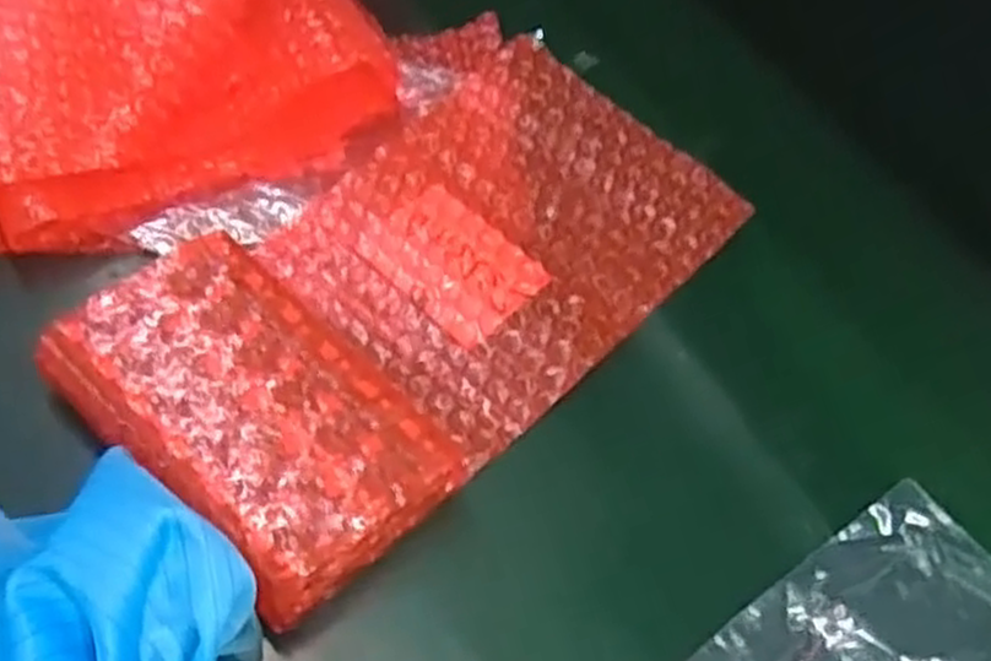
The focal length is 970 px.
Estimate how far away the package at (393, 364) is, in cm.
39.8
